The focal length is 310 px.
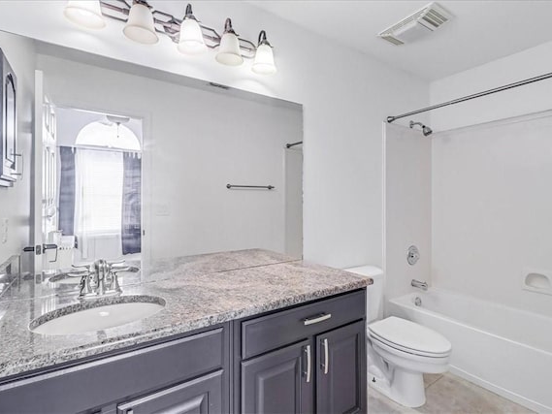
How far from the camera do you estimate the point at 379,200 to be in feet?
8.19

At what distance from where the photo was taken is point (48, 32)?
1276 millimetres

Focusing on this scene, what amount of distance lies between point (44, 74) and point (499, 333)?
3.30 metres

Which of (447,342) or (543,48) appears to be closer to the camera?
(447,342)

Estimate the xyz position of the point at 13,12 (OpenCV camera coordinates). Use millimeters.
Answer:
(-1014, -753, 1216)

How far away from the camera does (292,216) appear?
1.97 m

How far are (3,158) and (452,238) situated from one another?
308 cm

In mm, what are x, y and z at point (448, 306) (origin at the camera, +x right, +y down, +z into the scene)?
(1525, 882, 2724)

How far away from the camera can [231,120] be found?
5.71 ft

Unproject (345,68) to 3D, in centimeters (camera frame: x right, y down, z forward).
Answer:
(51, -101, 226)

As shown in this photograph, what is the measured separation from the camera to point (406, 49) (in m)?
2.30

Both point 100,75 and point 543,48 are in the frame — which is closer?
point 100,75

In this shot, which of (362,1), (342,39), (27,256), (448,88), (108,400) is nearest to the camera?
(108,400)

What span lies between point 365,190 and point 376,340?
1.07 metres

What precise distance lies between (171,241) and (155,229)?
98 millimetres

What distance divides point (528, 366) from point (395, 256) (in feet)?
3.46

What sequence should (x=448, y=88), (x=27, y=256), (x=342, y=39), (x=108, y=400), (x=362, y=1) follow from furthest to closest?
(x=448, y=88) → (x=342, y=39) → (x=362, y=1) → (x=27, y=256) → (x=108, y=400)

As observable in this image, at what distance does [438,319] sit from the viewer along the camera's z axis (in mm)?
2253

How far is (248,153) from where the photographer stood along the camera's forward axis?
5.92ft

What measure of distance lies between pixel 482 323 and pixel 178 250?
2.50m

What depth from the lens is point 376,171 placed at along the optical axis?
8.10 feet

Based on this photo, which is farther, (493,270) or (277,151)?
(493,270)

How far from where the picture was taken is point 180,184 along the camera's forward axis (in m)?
1.58
